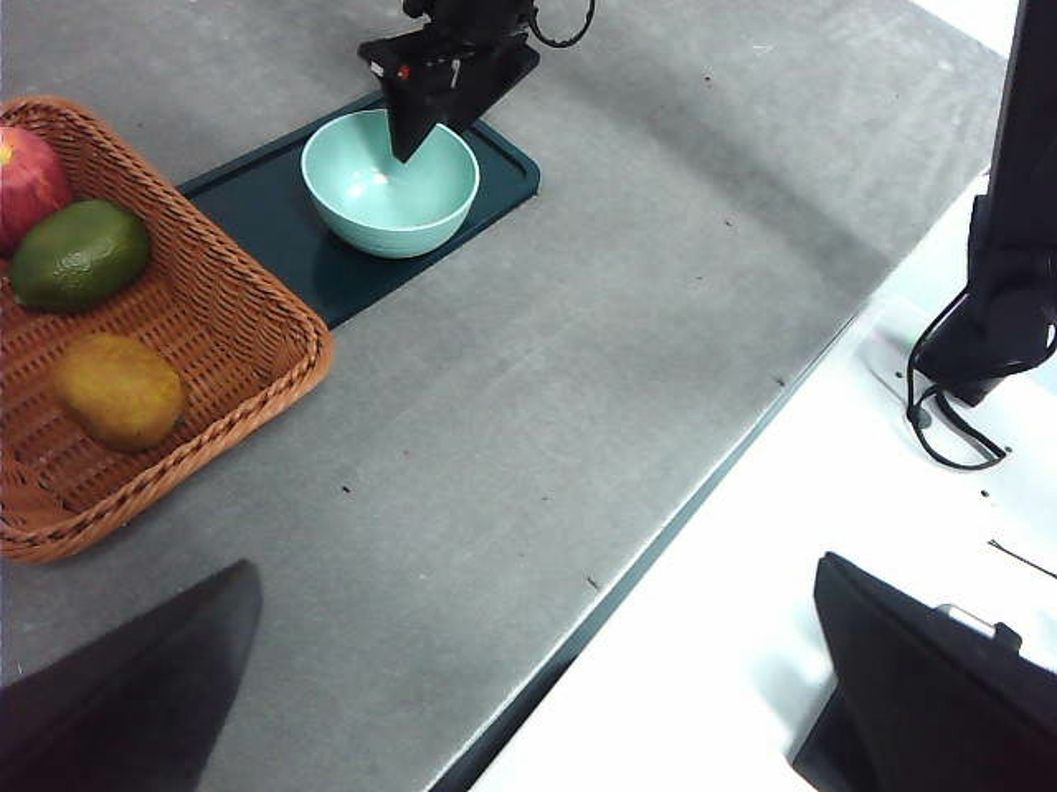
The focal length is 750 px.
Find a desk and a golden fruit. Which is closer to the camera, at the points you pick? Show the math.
Desk: at (547, 411), depth: about 50.3 cm
Golden fruit: at (118, 390), depth: about 40.0 cm
Depths: 40.0 < 50.3
Closer to the camera: golden fruit
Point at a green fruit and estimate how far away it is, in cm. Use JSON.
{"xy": [80, 256], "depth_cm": 43.9}
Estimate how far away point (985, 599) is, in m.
0.481
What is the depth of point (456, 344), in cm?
52.0
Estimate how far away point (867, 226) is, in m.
0.666
